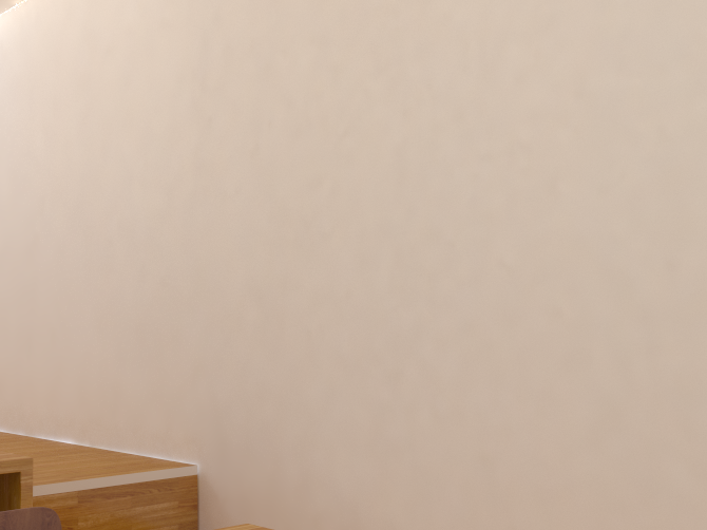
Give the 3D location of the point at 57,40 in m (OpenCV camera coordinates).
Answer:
(-2.06, -1.56, 6.48)

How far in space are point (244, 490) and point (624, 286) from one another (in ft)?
7.74

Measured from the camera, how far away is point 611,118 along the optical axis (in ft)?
10.5

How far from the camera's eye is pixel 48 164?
6.52m

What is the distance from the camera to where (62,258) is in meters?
6.29

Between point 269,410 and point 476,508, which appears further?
point 269,410

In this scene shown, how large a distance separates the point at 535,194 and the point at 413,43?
3.05ft

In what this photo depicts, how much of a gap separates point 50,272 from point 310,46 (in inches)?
117

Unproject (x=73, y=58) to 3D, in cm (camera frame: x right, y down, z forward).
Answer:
(-189, -139, 628)

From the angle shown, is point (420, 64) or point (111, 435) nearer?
point (420, 64)

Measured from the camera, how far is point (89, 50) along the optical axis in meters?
6.12

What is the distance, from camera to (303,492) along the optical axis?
4337mm

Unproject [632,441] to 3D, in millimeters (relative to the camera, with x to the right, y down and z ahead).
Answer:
(919, 582, 3095)

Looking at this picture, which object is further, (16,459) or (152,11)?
(152,11)

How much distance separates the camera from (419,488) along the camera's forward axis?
380cm

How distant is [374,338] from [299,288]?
0.56 m

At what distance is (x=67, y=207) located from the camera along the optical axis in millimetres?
6270

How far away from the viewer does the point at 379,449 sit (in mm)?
3974

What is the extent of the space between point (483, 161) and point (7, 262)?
4.58m

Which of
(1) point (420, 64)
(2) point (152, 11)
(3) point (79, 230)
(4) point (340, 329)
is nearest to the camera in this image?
(1) point (420, 64)

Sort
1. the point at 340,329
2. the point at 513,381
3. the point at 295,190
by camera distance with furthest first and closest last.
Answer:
the point at 295,190
the point at 340,329
the point at 513,381

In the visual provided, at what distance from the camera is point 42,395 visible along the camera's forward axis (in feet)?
21.1

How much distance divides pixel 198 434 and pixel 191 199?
1275 millimetres
